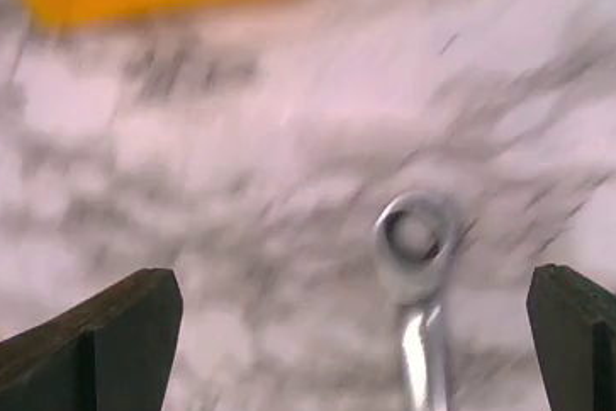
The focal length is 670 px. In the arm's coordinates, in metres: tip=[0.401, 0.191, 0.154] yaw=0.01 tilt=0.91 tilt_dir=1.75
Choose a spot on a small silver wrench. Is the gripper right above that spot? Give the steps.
Small silver wrench: at (418, 231)
Spot straight below the gripper: (429, 248)
Offset right in the image: about -0.006 m
Offset up in the image: about 0.006 m
Image right, in the arm's axes = (cos(yaw), sin(yaw)) = (cos(0.01), sin(0.01)) = (1.000, 0.010)
Image up, in the arm's axes = (-sin(yaw), cos(yaw)) = (-0.010, 1.000)
Move = offset right * image right + offset up * image up = -0.006 * (1.000, 0.010) + 0.006 * (-0.010, 1.000) = (-0.006, 0.006) m
Target = tip + move = (0.401, 0.191) + (-0.006, 0.006) = (0.395, 0.197) m
Length of the move = sqrt((-0.006)^2 + 0.006^2) = 0.008 m
Lined up (within 0.02 m)? 0.008 < 0.02, so yes
